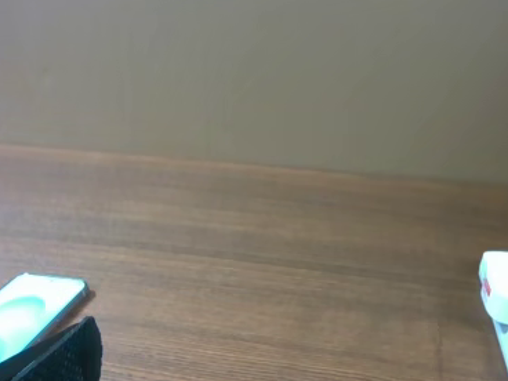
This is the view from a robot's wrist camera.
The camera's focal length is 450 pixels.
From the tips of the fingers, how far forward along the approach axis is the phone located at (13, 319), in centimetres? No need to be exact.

Around 20 centimetres

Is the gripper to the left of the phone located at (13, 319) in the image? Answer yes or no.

No

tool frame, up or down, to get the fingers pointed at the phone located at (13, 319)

Down

